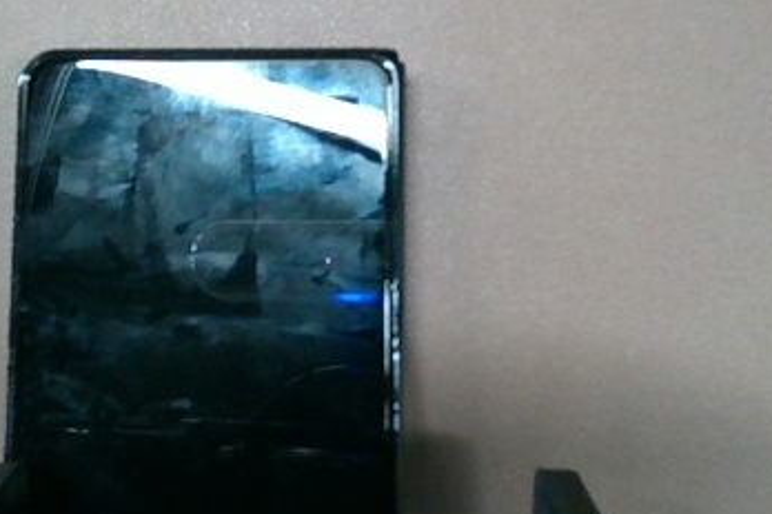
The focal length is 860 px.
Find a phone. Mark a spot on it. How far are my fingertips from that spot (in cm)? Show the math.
Where the fingertips would meet: pixel (288, 490), depth ≈ 16.4 cm
Phone: pixel (209, 309), depth ≈ 15.9 cm
Ahead = object depth - fingertip depth = 15.9 - 16.4 = -0.5 cm
Right of the fingertips ≈ -1.4 cm
Down from the fingertips ≈ -3.6 cm
Straight-line distance = sqrt(ahead^2 + right^2 + down^2) = sqrt((-0.5)^2 + (-1.4)^2 + (-3.6)^2) = 3.9 cm
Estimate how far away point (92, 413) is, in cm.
15.8
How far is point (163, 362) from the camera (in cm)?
15.9
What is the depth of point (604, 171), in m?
0.169
